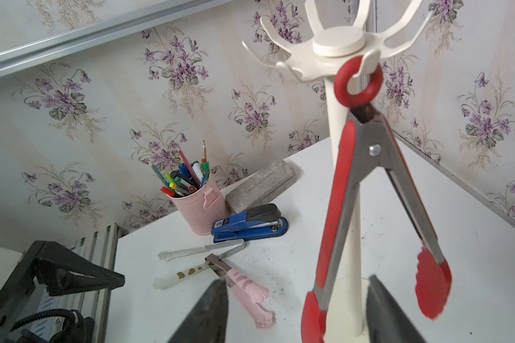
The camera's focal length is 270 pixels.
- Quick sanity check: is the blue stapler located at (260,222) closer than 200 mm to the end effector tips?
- Nope
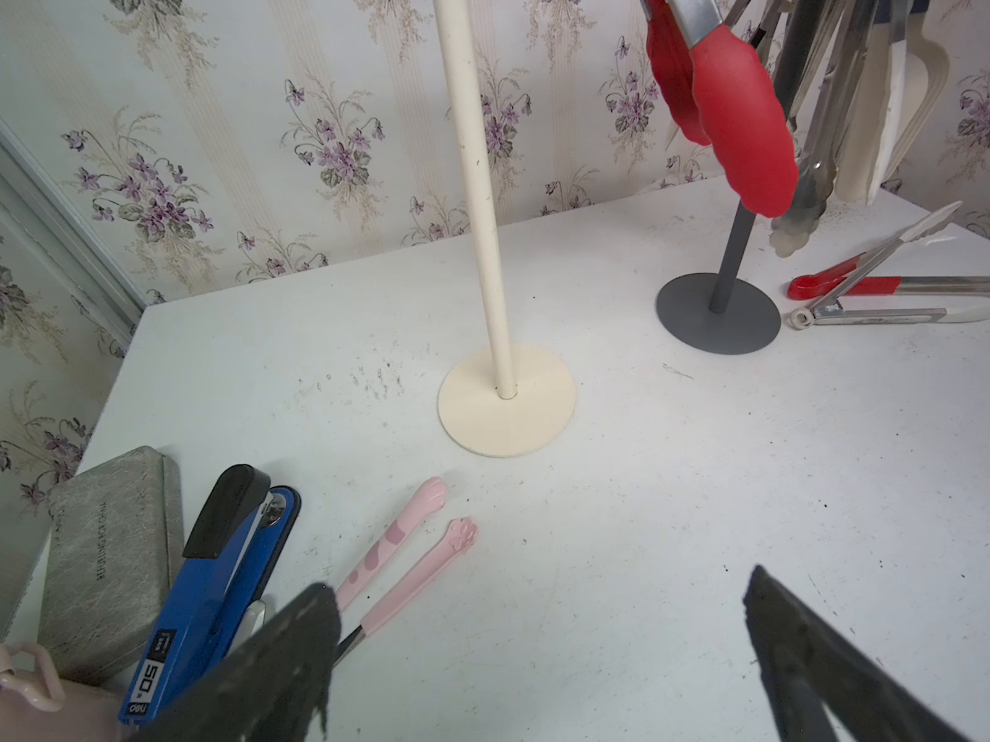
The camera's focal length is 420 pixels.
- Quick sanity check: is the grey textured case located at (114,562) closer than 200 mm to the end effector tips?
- Nope
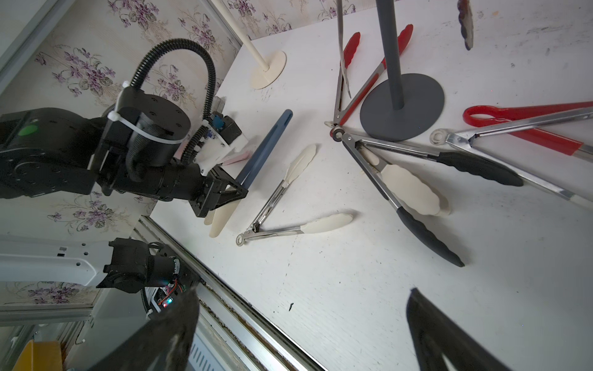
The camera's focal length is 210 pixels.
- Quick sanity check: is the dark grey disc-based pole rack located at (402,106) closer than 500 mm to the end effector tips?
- Yep
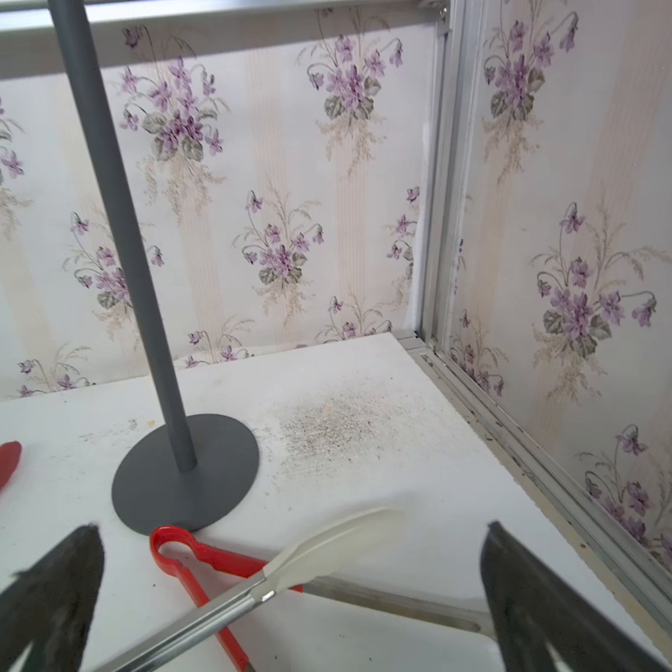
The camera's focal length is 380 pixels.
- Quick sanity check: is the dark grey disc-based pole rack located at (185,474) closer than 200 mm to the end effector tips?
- Nope
